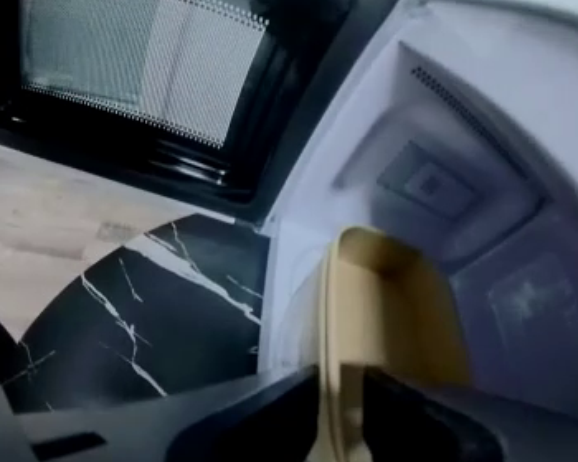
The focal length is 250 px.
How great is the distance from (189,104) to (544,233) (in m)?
0.39

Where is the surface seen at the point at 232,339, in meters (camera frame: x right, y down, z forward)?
(-0.053, 0.095, 0.213)

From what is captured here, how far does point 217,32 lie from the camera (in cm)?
14.7

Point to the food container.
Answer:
(388, 307)

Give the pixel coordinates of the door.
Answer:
[141,35]

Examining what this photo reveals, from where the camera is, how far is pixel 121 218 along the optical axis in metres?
0.23

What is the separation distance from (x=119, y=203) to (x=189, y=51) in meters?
0.16

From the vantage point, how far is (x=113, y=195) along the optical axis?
0.24m

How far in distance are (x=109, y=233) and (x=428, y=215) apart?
1.061 ft

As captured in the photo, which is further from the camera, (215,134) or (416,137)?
(215,134)

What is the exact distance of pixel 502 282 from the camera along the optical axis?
0.766 feet

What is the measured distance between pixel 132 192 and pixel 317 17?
231 mm

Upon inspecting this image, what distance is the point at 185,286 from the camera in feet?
0.73

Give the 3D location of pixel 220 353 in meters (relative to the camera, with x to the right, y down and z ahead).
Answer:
(-0.062, 0.104, 0.202)

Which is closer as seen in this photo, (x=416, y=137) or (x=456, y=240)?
(x=416, y=137)

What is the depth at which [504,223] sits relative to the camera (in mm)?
231

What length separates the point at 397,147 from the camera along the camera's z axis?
181mm

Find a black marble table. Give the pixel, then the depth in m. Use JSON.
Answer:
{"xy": [141, 317], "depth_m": 0.191}

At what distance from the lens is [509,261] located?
23.3cm

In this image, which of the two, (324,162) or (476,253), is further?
(476,253)
